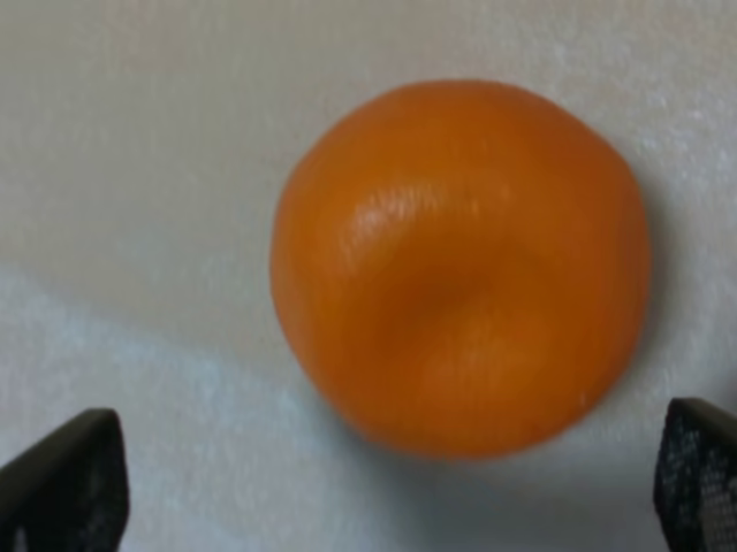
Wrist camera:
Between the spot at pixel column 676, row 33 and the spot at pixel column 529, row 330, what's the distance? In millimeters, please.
89 millimeters

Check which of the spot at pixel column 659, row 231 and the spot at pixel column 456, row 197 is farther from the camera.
the spot at pixel column 659, row 231

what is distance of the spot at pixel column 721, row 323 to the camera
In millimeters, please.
184 millimeters

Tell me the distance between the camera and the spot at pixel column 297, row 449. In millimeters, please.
197 millimeters

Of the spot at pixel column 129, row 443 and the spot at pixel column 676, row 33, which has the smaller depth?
the spot at pixel column 676, row 33

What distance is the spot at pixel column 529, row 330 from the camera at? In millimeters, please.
123 millimeters

